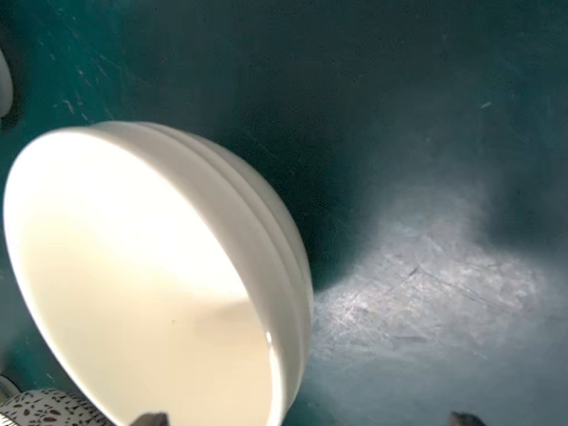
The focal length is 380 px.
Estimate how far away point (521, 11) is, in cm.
10.5
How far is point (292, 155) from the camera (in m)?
0.151
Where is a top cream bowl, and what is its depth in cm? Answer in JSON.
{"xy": [167, 296], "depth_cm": 17.5}
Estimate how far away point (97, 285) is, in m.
0.165
